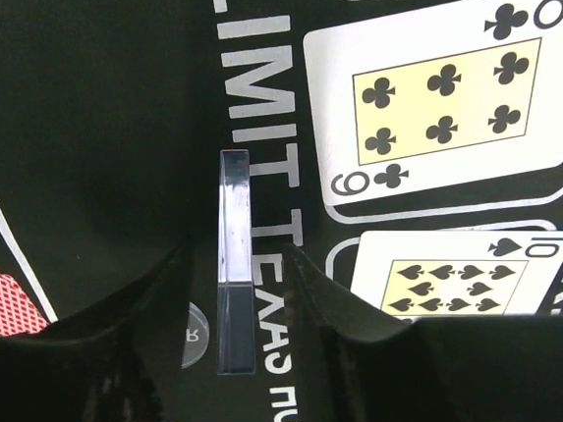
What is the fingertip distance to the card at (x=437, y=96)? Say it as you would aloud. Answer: Eighty-nine millimetres.
